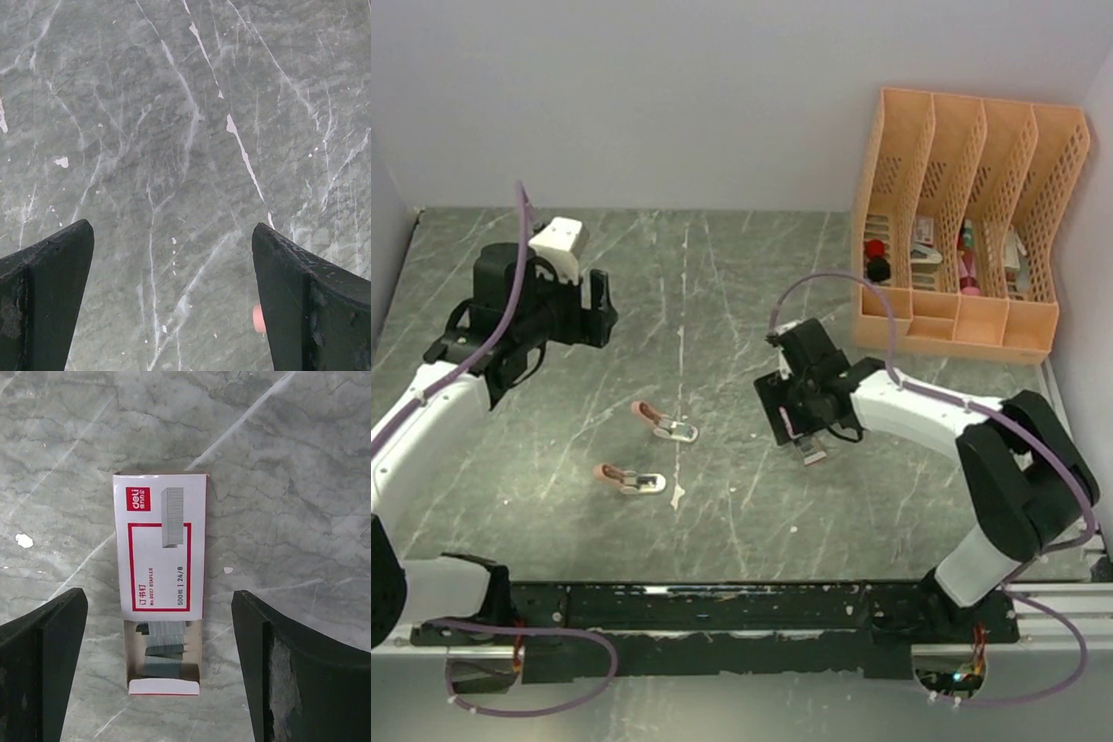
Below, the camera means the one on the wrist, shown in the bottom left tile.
To pick up the staple box near (161, 545), how wide is it across?
3.8 centimetres.
which one closer to camera, the staple box near (161, 545) or the staples near (162, 641)?
The staple box.
